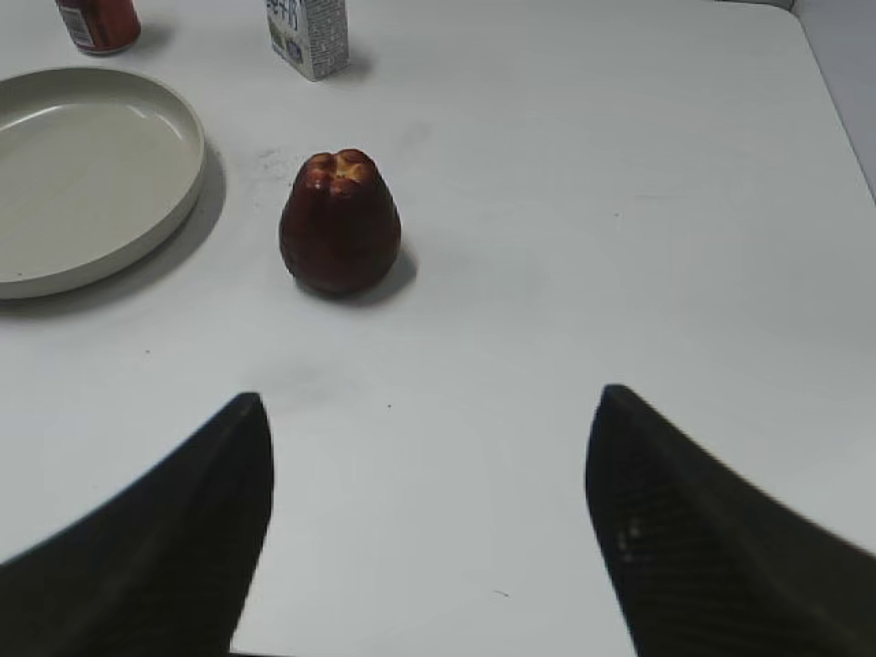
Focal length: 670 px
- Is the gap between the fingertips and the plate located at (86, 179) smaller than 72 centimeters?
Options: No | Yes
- Yes
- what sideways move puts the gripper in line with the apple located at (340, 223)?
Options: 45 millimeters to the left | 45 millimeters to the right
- 45 millimeters to the left
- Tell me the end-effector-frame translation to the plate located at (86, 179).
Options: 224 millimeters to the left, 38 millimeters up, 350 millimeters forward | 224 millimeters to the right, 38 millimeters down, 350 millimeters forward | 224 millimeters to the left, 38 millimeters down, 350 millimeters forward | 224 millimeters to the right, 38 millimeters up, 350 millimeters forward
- 224 millimeters to the left, 38 millimeters down, 350 millimeters forward
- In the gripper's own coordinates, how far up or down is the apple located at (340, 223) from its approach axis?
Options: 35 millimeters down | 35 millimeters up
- 35 millimeters down
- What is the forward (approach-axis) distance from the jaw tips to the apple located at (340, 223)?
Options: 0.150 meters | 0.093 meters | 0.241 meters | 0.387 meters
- 0.241 meters
